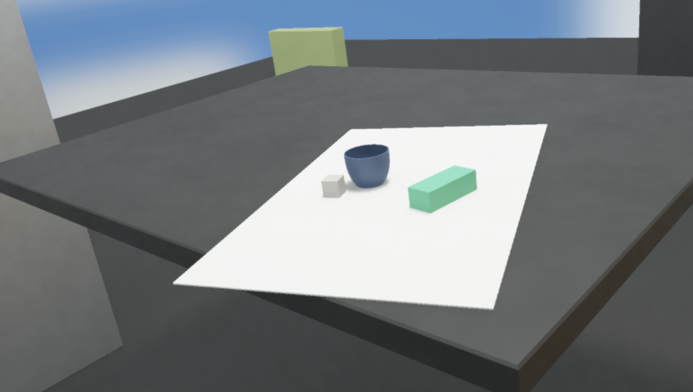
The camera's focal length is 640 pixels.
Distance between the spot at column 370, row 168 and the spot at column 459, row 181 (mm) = 100
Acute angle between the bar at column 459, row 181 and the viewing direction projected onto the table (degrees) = 52
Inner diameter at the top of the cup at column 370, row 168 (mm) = 47
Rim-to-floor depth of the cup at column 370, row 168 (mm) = 32
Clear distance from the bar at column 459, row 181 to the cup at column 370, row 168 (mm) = 61
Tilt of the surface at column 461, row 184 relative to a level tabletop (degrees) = 90
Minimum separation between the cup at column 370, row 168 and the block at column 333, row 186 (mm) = 7
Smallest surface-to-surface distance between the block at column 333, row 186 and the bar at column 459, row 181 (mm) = 86
